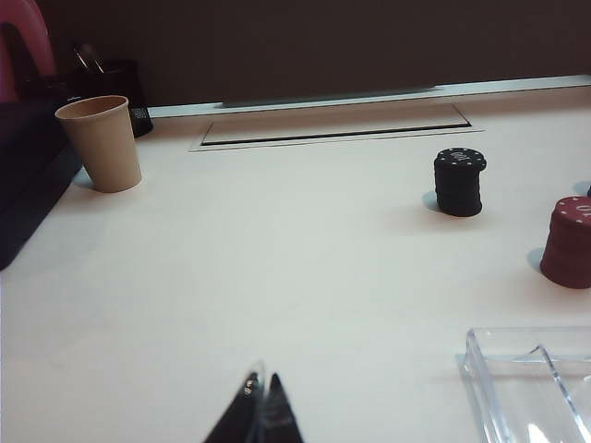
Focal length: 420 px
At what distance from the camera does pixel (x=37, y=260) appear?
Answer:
0.385 m
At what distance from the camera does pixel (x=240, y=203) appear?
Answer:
0.446 m
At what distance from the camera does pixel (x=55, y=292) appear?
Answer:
0.345 m
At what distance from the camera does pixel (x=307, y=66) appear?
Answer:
0.651 m
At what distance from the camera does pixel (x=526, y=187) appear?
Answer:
0.425 m
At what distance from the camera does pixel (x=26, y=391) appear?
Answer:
0.264 m
